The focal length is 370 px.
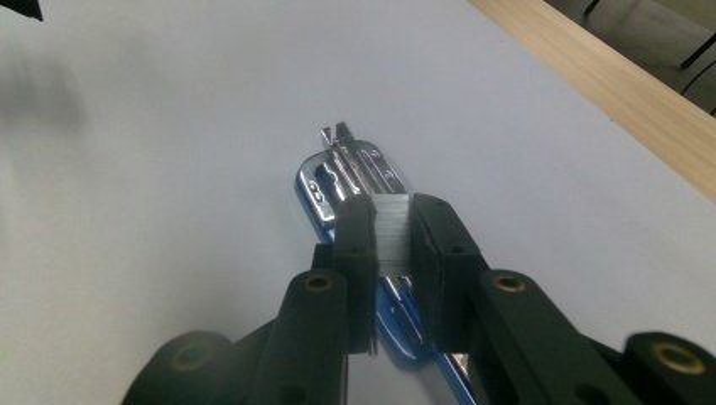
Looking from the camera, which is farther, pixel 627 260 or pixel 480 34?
pixel 480 34

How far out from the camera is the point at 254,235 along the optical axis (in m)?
0.215

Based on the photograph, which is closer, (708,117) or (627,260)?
(627,260)

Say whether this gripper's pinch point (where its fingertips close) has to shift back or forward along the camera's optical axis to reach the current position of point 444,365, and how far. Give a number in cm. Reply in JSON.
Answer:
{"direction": "forward", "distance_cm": 3.9}

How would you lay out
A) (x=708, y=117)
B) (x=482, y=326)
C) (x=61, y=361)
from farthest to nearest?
(x=708, y=117)
(x=61, y=361)
(x=482, y=326)

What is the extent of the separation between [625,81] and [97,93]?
0.438 metres

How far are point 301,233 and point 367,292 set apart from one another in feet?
0.475

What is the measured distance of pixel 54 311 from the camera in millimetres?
192

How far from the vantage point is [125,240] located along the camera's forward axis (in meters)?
0.214

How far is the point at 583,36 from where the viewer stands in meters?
0.354

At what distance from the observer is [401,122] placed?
0.263 m

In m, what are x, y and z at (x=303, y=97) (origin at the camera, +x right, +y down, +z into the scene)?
(-0.041, -0.079, 0.277)

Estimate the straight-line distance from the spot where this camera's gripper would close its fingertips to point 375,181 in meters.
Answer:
0.098

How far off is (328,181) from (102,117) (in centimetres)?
18.6

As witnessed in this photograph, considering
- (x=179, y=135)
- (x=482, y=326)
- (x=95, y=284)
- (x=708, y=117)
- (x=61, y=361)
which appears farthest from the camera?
(x=708, y=117)

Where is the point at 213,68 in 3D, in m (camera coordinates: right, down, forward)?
(-0.116, -0.108, 0.295)

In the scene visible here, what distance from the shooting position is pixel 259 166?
9.53 inches

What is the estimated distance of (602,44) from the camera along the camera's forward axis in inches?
13.65

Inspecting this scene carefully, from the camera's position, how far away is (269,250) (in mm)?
210

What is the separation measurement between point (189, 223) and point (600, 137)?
0.279m

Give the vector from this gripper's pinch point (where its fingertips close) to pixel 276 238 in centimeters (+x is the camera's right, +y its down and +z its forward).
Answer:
(-5.6, 1.5, 10.2)

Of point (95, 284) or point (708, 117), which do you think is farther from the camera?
point (708, 117)

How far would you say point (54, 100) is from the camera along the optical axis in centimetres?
27.5

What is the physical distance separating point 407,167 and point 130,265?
175 mm

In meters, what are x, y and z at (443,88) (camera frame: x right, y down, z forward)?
(0.066, -0.087, 0.282)

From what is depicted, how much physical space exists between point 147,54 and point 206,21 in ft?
0.202

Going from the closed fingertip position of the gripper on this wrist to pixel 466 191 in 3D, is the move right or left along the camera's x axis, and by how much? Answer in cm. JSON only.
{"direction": "right", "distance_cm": 6.0}
